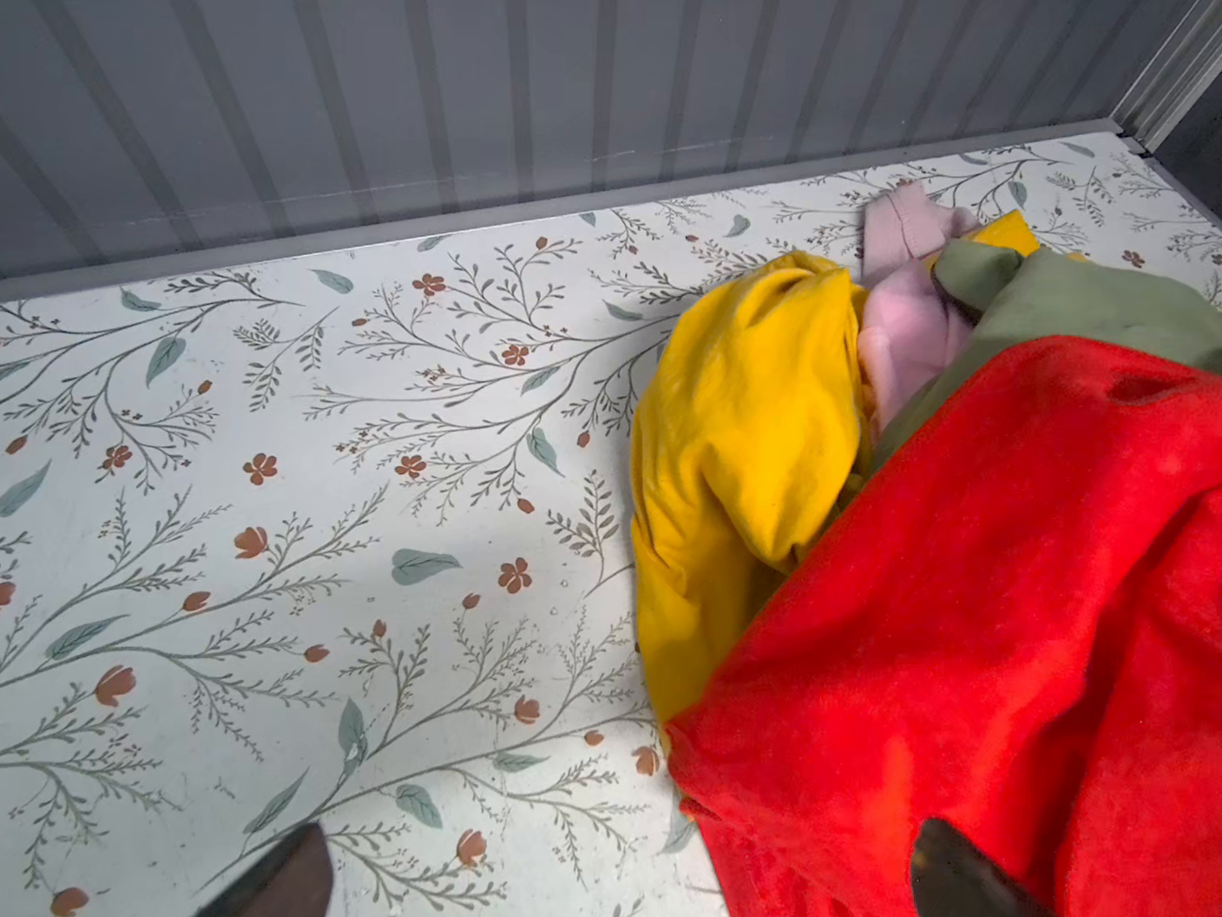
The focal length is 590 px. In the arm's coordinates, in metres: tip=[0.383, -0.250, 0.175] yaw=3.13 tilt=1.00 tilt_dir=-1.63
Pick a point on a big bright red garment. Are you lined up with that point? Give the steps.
Big bright red garment: pixel (1107, 641)
Where the gripper would land if lowered vertically: (585, 879)
Offset right in the image: about 0.144 m
Offset up in the image: about 0.052 m
Image right, in the arm's axes = (cos(yaw), sin(yaw)) = (cos(3.13), sin(3.13)) = (-1.000, 0.012)
Image up, in the arm's axes = (-sin(yaw), cos(yaw)) = (-0.012, -1.000)
Move = offset right * image right + offset up * image up = 0.144 * (-1.000, 0.012) + 0.052 * (-0.012, -1.000) = (-0.145, -0.050) m
New position = tip + move = (0.383, -0.250) + (-0.145, -0.050) = (0.238, -0.300) m
Length of the move = sqrt((-0.145)^2 + (-0.050)^2) = 0.153 m
Lined up (within 0.02 m)? 0.153 >= 0.02, so no
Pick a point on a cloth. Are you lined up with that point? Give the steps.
Cloth: pixel (754, 438)
Where the gripper would land if lowered vertically: (585, 879)
Offset right in the image: about 0.059 m
Offset up in the image: about 0.137 m
Image right, in the arm's axes = (cos(yaw), sin(yaw)) = (cos(3.13), sin(3.13)) = (-1.000, 0.012)
Image up, in the arm's axes = (-sin(yaw), cos(yaw)) = (-0.012, -1.000)
Move = offset right * image right + offset up * image up = 0.059 * (-1.000, 0.012) + 0.137 * (-0.012, -1.000) = (-0.061, -0.136) m
New position = tip + move = (0.383, -0.250) + (-0.061, -0.136) = (0.322, -0.386) m
Length of the move = sqrt((-0.061)^2 + (-0.136)^2) = 0.149 m
Lined up (within 0.02 m)? 0.149 >= 0.02, so no
